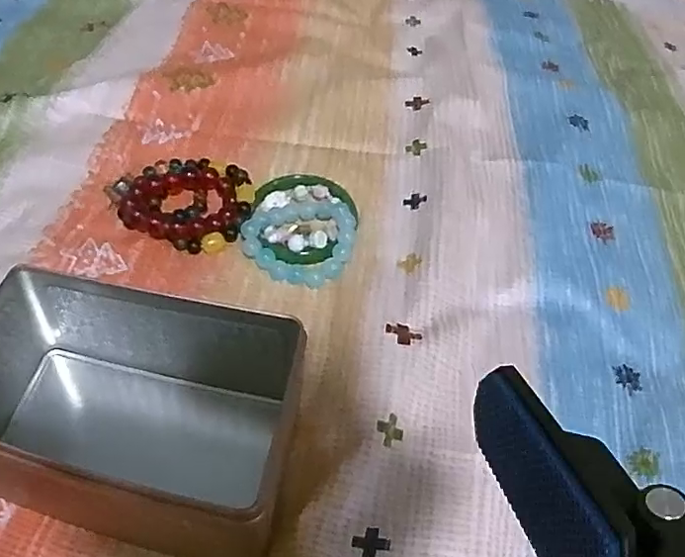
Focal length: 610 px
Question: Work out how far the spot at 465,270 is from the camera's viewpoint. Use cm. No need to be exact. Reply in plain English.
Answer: The spot at 465,270 lies at roughly 37 centimetres from the camera.

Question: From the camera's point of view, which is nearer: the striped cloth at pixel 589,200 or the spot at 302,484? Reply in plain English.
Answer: Measured from the camera, the closer of the striped cloth at pixel 589,200 and the spot at 302,484 is the spot at 302,484.

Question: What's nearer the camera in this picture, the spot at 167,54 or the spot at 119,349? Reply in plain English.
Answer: Of the spot at 119,349 and the spot at 167,54, the one nearer the lens is the spot at 119,349.

